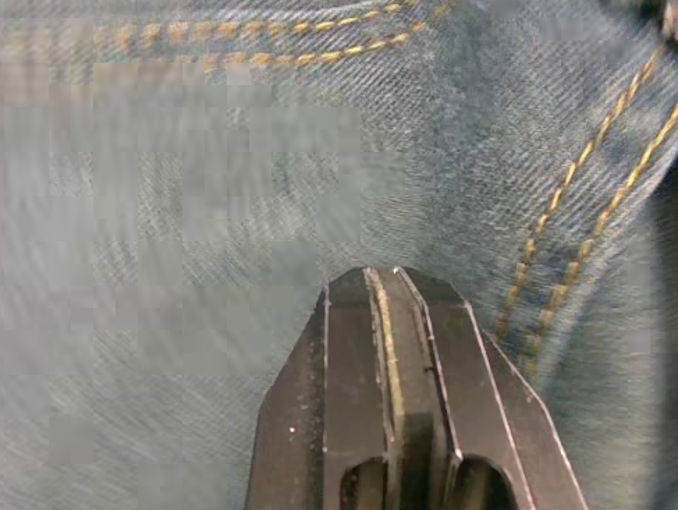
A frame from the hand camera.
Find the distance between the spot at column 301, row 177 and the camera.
3.8 inches
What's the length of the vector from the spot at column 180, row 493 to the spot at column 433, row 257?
2.3 inches
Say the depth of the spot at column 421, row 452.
2.4 inches
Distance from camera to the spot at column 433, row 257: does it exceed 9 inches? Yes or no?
no
